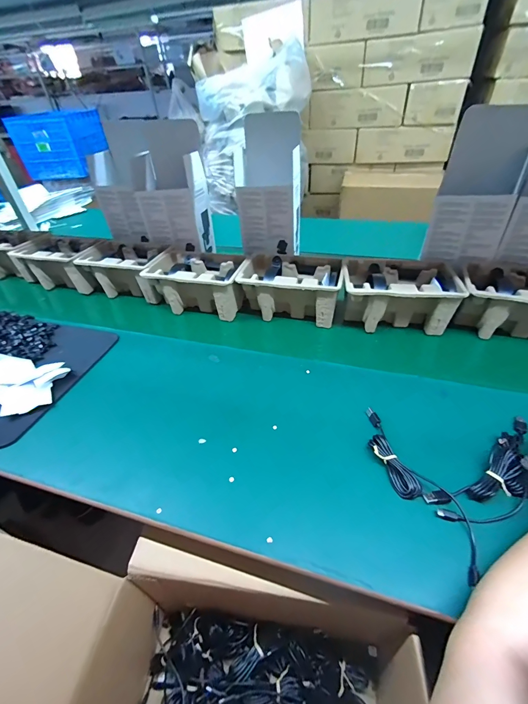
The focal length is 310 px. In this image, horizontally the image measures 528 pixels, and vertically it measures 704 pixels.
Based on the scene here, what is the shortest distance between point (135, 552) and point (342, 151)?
215.2 cm

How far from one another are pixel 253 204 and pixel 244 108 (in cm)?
91.9

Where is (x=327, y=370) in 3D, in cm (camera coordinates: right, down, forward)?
(12.1, 3.6, 58.7)

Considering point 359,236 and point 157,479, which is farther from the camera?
point 359,236

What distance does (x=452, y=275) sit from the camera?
63.9cm

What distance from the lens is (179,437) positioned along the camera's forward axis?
1.616 feet

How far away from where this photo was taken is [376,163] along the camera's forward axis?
177.4 centimetres

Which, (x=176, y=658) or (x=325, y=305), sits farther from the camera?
(x=325, y=305)

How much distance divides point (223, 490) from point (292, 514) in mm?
97

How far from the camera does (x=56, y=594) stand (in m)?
0.35

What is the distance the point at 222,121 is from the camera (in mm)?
1537

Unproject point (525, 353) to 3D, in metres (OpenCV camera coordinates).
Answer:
(0.525, 0.003, 0.621)

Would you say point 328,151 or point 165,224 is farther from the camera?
point 328,151

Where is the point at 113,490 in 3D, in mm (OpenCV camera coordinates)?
(-207, 190, 426)

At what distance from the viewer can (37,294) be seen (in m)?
0.97

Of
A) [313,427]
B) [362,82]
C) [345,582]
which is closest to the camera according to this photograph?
[345,582]

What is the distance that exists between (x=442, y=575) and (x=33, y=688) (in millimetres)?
437

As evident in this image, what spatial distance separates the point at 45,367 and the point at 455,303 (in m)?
0.79

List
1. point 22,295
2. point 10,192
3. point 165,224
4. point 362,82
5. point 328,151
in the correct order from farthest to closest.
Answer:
point 328,151
point 362,82
point 10,192
point 22,295
point 165,224

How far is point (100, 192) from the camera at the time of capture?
902 millimetres

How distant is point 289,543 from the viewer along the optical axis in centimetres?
37.2

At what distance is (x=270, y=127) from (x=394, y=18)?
1214 millimetres

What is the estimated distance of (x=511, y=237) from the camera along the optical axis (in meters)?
0.66
